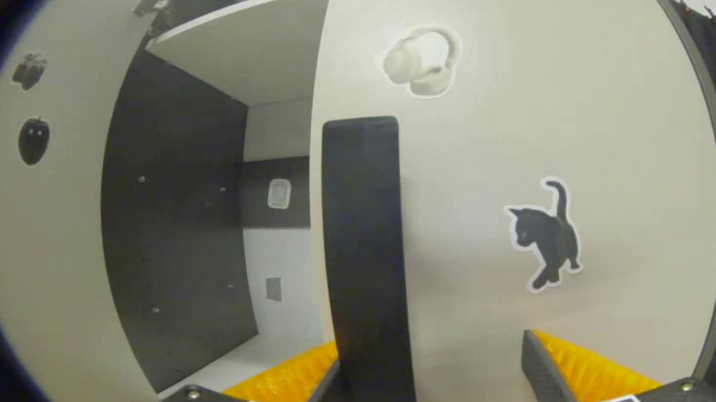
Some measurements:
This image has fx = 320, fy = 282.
I want to know how far point x=584, y=126 is from the camera. Answer: ~11.7 cm
In this picture, how far from the camera is point x=401, y=337? Answer: ~10.6 cm
Tell me how far into the scene point x=672, y=299 sits, measured from the camera. Answer: ~9.5 cm
Please verify whether the lens is less than 30 cm from point x=342, y=126. Answer: yes
